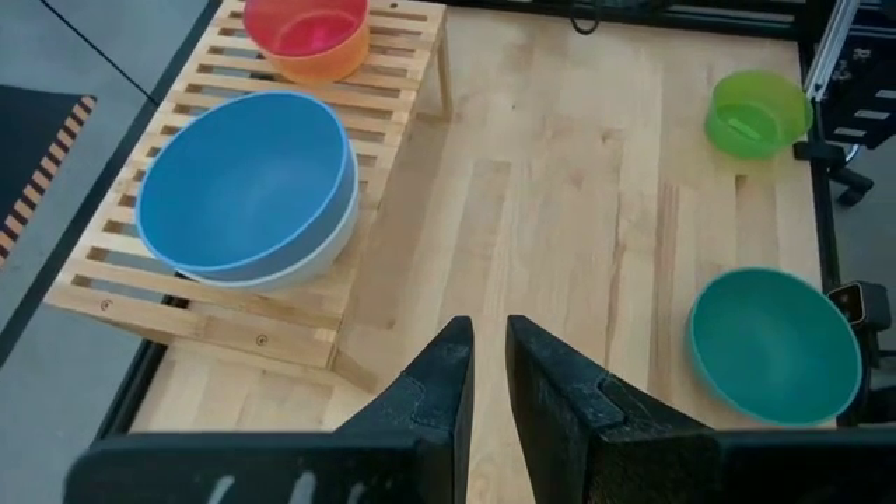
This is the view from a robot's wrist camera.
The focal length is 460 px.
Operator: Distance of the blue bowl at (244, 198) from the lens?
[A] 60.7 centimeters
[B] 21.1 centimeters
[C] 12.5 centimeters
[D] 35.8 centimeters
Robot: D
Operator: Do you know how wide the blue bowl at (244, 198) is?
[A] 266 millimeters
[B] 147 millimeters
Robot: B
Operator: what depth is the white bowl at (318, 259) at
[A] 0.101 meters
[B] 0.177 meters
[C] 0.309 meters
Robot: C
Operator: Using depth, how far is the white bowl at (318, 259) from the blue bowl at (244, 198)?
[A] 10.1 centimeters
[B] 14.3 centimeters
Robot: A
